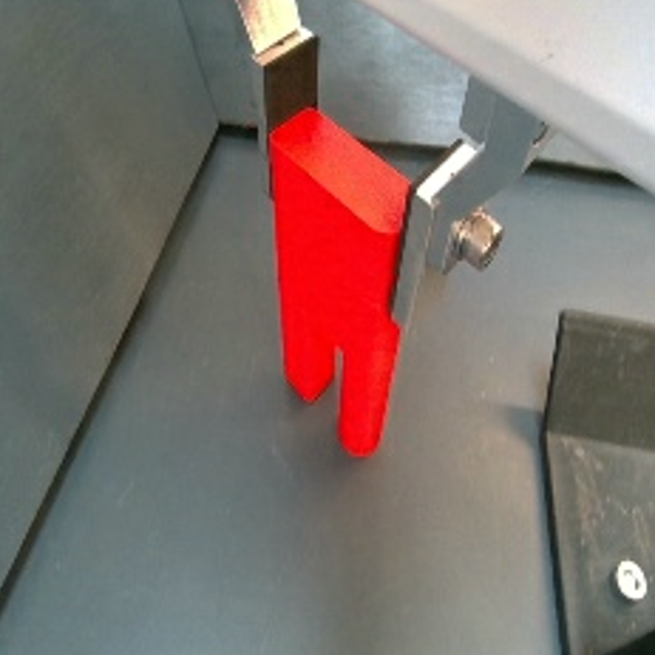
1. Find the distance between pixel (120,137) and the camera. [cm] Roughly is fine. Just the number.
25
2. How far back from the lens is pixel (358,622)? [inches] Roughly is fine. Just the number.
7
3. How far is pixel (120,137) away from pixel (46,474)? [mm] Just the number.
142
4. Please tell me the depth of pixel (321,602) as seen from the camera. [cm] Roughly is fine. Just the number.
17
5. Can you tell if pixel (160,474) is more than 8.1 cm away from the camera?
yep
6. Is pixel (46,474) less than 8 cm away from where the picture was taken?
nope
